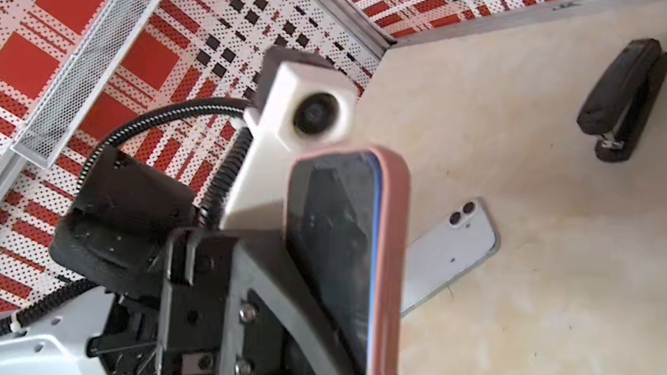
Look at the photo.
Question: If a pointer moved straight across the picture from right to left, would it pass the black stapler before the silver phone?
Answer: yes

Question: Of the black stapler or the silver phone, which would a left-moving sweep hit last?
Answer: the silver phone

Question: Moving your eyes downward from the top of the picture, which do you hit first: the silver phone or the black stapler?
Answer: the black stapler

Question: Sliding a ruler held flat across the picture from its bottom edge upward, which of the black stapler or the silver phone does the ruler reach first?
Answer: the silver phone

